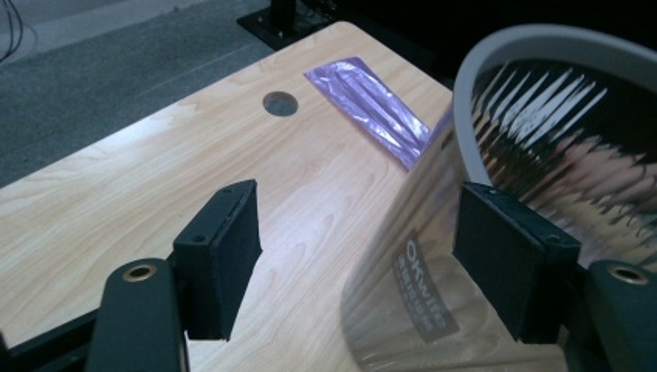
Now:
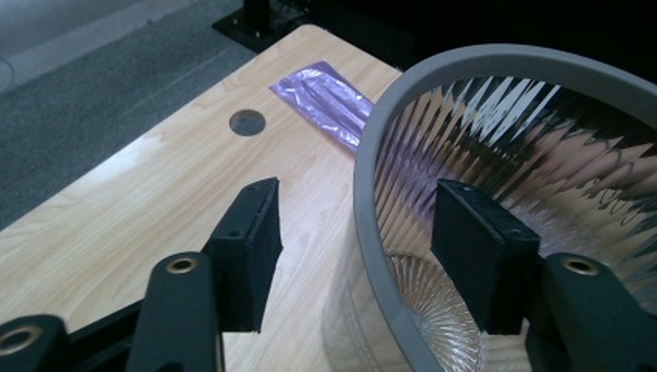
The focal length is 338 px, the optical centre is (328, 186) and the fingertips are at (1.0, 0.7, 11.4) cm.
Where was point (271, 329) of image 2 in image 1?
[290, 303]
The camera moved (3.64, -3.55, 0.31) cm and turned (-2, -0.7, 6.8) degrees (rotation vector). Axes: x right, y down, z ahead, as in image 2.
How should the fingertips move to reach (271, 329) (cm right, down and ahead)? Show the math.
Match in image 1: (290, 303)
Lens distortion: small
Corrected for the turn = (290, 303) rotated by (2, 0.7, -6.8) degrees = (308, 293)
Parallax in x = 308 - 271 = 37 px
Pixels from centre = 308 - 328 = -20 px
Depth = (focal length * move right - pixels from centre * move ahead) / parallax = (338 * 3.64 - (-20) * 0.31) / 37 = (1230.32 - (-6.2)) / 37 = 1236.52 / 37 = 33.4 cm
Right of the camera = (x - centre x) * depth / focal length = (271 - 328) * 33.4 / 338 = -5.6 cm
Down from the camera = (y - centre y) * depth / focal length = (329 - 186) * 33.4 / 338 = 14.1 cm
Offset = (right, down, depth) - fingertips = (-5.6, 14.1, 33.4) - (1.0, 0.7, 11.4) = (-6.6, 13.4, 22.0) cm
If I closed now, would that point be between the fingertips? no
